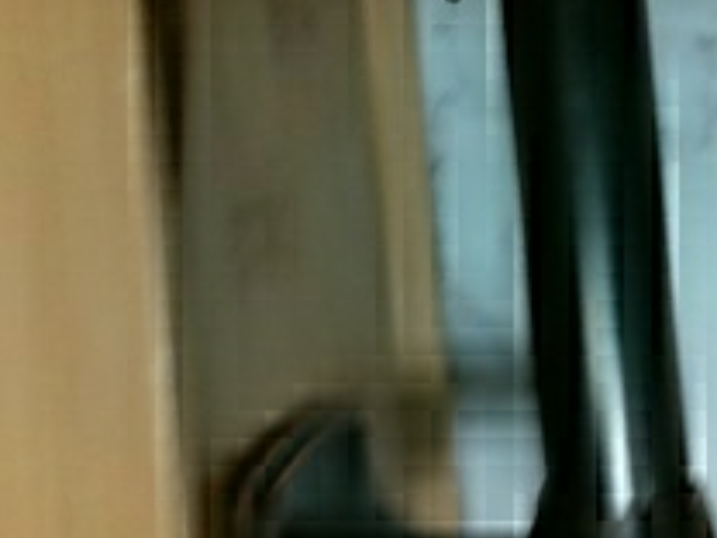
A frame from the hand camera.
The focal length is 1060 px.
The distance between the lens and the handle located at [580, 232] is 0.146 m.
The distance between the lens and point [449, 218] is 0.241 m.
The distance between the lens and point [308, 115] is 0.186 m.
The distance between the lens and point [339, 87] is 0.201 m.
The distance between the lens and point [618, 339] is 0.145 m.
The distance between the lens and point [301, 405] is 0.172 m.
